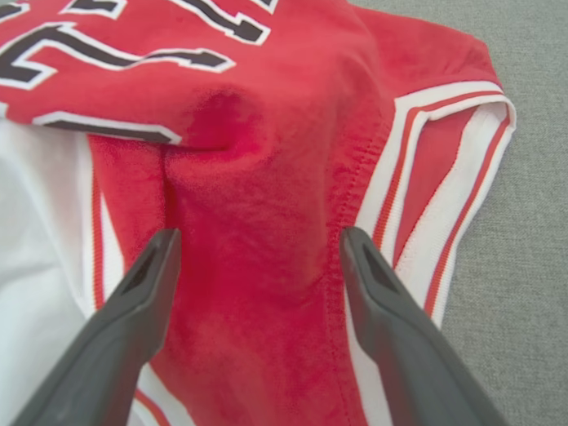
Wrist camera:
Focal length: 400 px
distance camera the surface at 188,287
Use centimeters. 11.8 centimeters
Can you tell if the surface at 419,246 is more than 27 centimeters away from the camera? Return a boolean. false
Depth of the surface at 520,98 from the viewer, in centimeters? 20.9 centimeters
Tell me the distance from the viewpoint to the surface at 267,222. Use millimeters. 109 millimeters
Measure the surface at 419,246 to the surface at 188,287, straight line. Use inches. 3.5 inches
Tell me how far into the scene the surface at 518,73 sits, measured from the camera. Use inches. 8.7 inches
